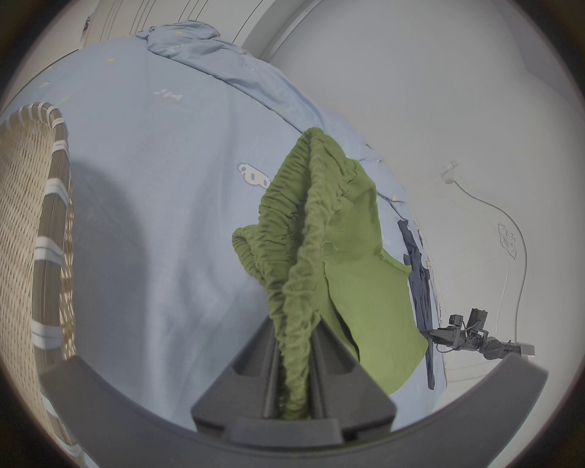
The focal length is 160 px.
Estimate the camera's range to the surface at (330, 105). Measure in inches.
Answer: I'd estimate 43.0 in.
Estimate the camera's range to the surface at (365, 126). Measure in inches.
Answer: I'd estimate 46.8 in.
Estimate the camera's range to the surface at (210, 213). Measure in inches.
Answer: I'd estimate 5.6 in.
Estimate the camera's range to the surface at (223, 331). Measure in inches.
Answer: I'd estimate 4.2 in.
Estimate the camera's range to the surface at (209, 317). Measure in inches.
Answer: I'd estimate 4.1 in.
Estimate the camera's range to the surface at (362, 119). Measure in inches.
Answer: I'd estimate 44.9 in.
